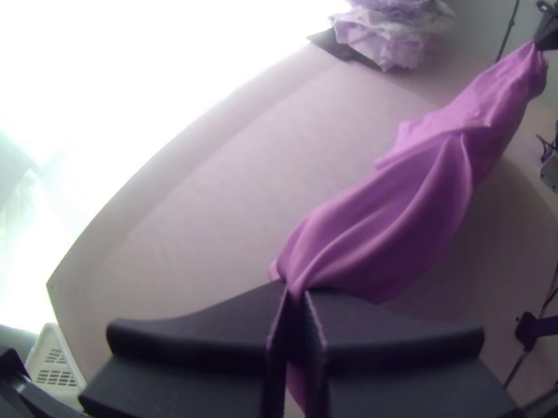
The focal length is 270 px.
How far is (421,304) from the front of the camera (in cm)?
30.7

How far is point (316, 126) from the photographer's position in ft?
1.546

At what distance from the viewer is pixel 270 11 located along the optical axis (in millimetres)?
601

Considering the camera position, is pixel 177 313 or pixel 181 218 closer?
pixel 177 313

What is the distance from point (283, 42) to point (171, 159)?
441mm

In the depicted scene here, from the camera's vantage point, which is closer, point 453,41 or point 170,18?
point 170,18

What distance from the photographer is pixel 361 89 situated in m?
0.500

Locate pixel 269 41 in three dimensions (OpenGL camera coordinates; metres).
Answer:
(-0.033, 0.476, -0.652)

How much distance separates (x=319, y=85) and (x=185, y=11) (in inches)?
14.22

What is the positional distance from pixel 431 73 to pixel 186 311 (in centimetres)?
70.4

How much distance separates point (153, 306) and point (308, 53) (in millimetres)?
646

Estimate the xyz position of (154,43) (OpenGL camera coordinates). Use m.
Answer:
(-0.283, 0.369, -0.467)

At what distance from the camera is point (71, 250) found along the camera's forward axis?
455 millimetres

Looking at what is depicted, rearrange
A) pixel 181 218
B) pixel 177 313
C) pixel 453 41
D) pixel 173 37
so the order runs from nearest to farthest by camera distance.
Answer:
1. pixel 177 313
2. pixel 181 218
3. pixel 173 37
4. pixel 453 41

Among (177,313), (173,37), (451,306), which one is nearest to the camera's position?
(451,306)

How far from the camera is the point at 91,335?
1.191ft

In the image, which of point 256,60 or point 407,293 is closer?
point 407,293

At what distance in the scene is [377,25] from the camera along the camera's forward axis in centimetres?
44.6

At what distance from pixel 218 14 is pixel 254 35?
0.136 metres

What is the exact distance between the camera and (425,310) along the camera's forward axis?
303 mm

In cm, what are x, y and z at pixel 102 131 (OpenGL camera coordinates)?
(-41.0, 17.9, -50.3)

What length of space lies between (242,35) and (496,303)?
31.72 inches

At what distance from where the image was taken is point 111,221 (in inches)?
18.20
